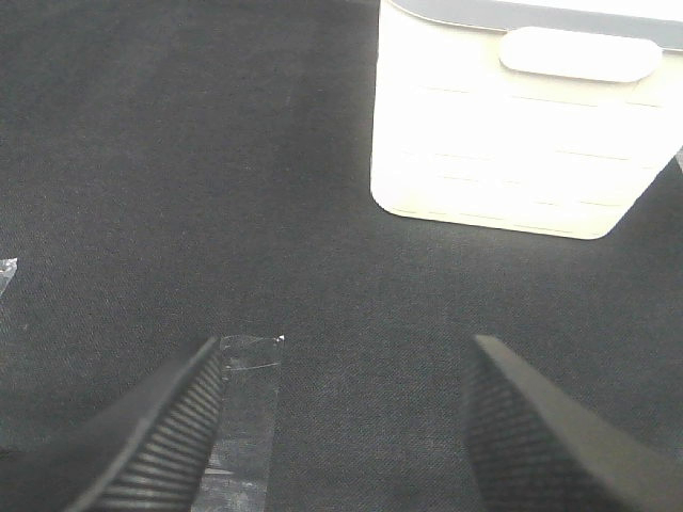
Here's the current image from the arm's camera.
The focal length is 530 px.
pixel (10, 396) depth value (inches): 14
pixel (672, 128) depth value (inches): 14
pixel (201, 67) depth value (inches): 24
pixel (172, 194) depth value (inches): 19
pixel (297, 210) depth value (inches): 19
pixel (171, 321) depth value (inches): 16
